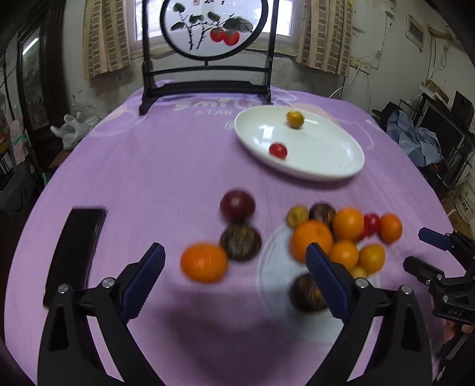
What is the Euclidean distance between the dark fruit at pixel (236, 205) and the purple cloth at pixel (162, 169)?
14.2 cm
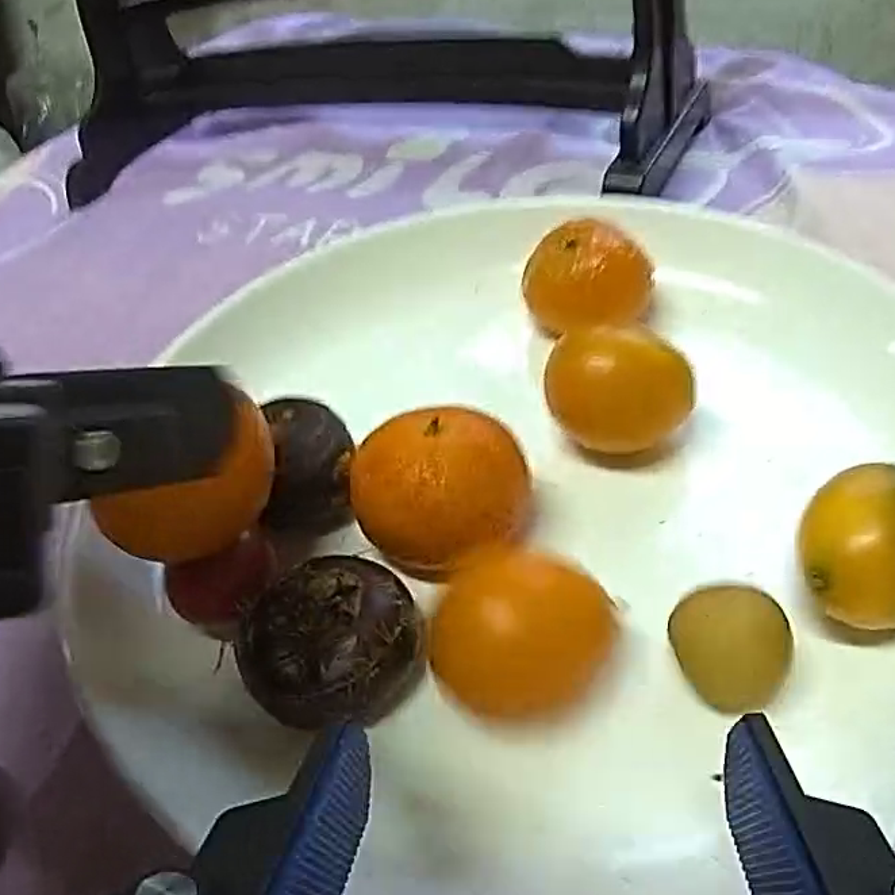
What is the Euclidean distance between the yellow-orange tomato at pixel (615, 385) and the orange at pixel (444, 476)?
5.4 cm
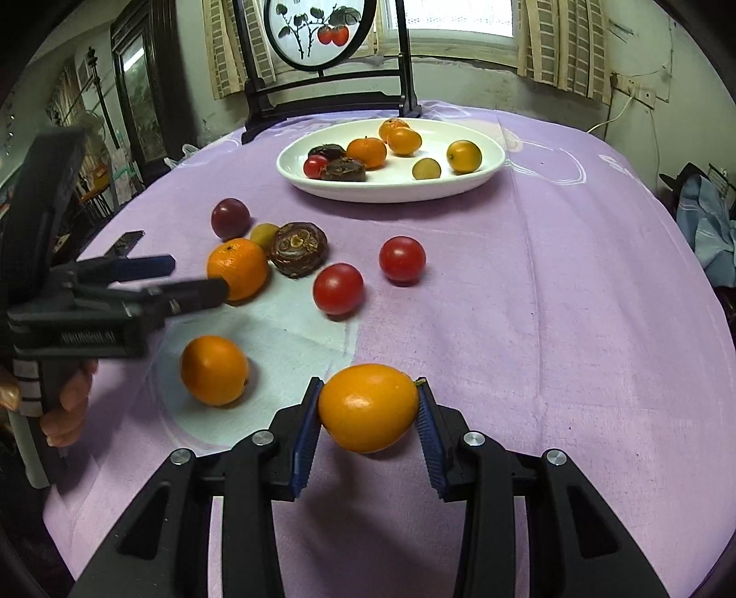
What is the Euclidean distance between the yellow-orange tomato at pixel (369, 150) and the red tomato at pixel (338, 291)?
19.2 cm
